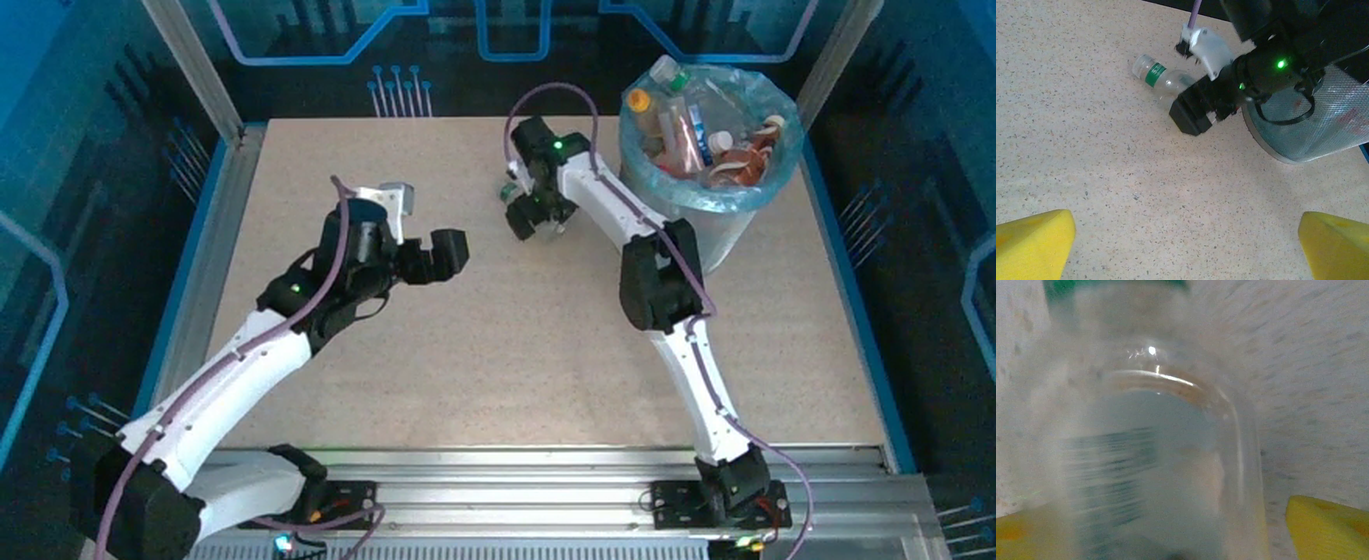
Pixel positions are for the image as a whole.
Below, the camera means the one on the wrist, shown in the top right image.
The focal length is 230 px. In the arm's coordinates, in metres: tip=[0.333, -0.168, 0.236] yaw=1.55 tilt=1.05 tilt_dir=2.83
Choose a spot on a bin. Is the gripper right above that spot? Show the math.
Bin: pixel (1311, 128)
Going straight down, the gripper lands at: (1103, 249)
Offset right in the picture ≈ 0.289 m
Offset up in the picture ≈ 0.188 m
Picture right, in the arm's axes = (cos(yaw), sin(yaw)) = (cos(1.55), sin(1.55)) = (0.021, 1.000)
Picture up, in the arm's axes = (-sin(yaw), cos(yaw)) = (-1.000, 0.021)
Move = offset right · picture right + offset up · picture up = 0.289 · (0.021, 1.000) + 0.188 · (-1.000, 0.021) = (-0.182, 0.293) m
Target = tip + move = (0.333, -0.168) + (-0.182, 0.293) = (0.151, 0.125) m
Distance to move = √((-0.182)² + 0.293²) = 0.345 m
Lined up (within 0.02 m)? 0.345 ≥ 0.02, so no
